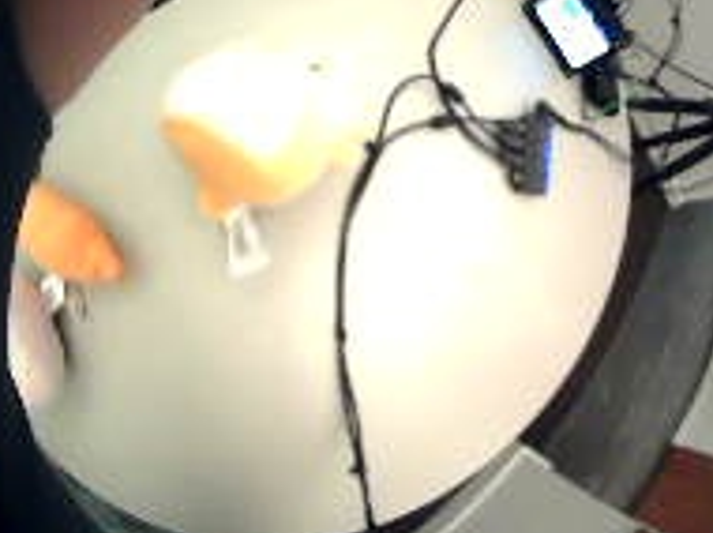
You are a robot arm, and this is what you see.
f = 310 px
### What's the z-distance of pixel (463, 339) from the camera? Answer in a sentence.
Pixel (463, 339) has a depth from the camera of 28.1 cm.

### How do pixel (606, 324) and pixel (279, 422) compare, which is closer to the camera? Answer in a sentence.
Out of pixel (606, 324) and pixel (279, 422), closest to the camera is pixel (279, 422).

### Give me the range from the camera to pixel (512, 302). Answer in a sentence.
Measured from the camera, pixel (512, 302) is 28.4 cm away.

